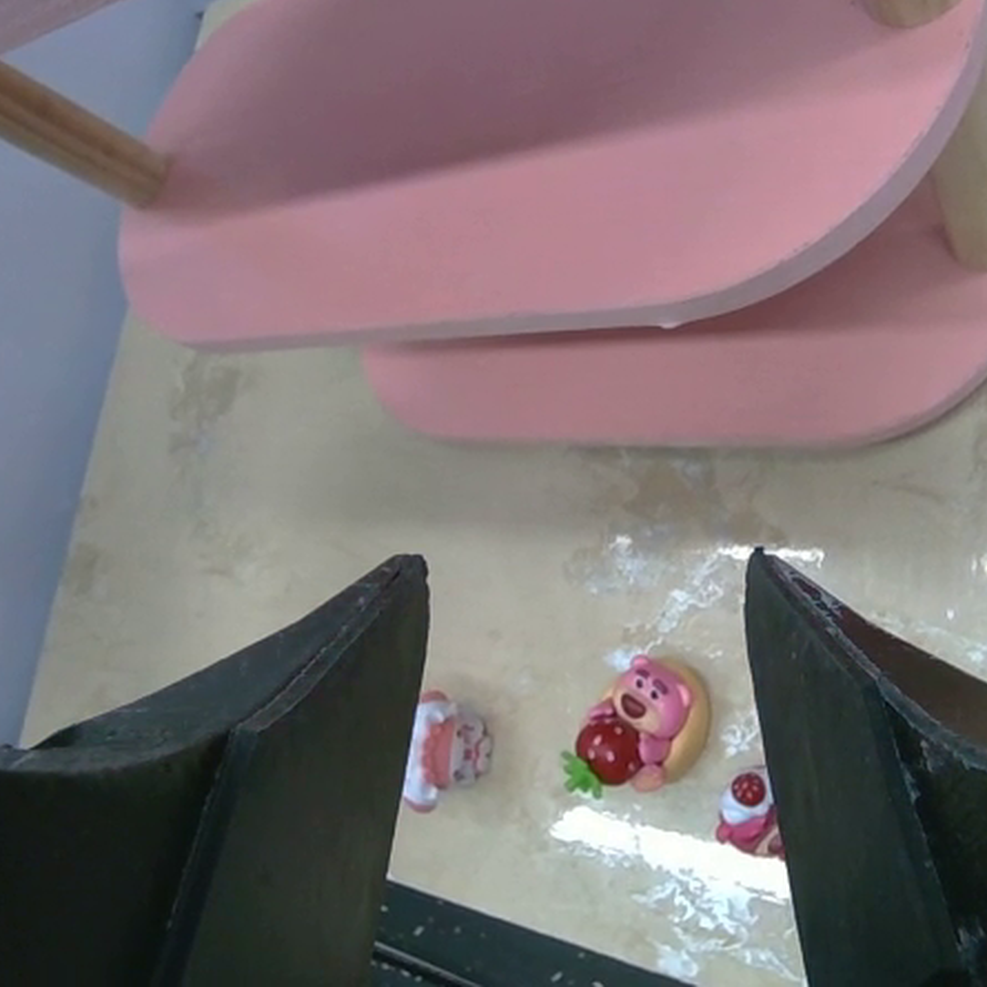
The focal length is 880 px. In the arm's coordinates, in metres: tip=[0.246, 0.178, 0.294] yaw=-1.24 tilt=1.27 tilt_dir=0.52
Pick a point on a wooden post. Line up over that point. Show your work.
Wooden post: pixel (3, 100)
Spot straight below the gripper: (927, 694)
Offset right in the image ≈ -0.282 m
Offset up in the image ≈ 0.232 m
Image right, in the arm's axes = (cos(yaw), sin(yaw)) = (cos(-1.24), sin(-1.24)) = (0.325, -0.946)
Image up, in the arm's axes = (-sin(yaw), cos(yaw)) = (0.946, 0.325)
Move = offset right × image right + offset up × image up = -0.282 × (0.325, -0.946) + 0.232 × (0.946, 0.325) = (0.128, 0.342) m
Goal = tip + move = (0.246, 0.178) + (0.128, 0.342) = (0.374, 0.520) m
Length of the move = √(0.128² + 0.342²) = 0.365 m
Already lined up (within 0.02 m)? 0.365 ≥ 0.02, so no
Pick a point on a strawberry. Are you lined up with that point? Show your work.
Strawberry: pixel (608, 744)
Spot straight below the gripper: (927, 694)
Offset right in the image ≈ -0.127 m
Offset up in the image ≈ -0.020 m
Image right, in the arm's axes = (cos(yaw), sin(yaw)) = (cos(-1.24), sin(-1.24)) = (0.325, -0.946)
Image up, in the arm's axes = (-sin(yaw), cos(yaw)) = (0.946, 0.325)
Move = offset right × image right + offset up × image up = -0.127 × (0.325, -0.946) + (-0.020) × (0.946, 0.325) = (-0.060, 0.114) m
Goal = tip + move = (0.246, 0.178) + (-0.060, 0.114) = (0.186, 0.292) m
Length of the move = √((-0.060)² + 0.114²) = 0.129 m
Lined up (within 0.02 m)? 0.129 ≥ 0.02, so no
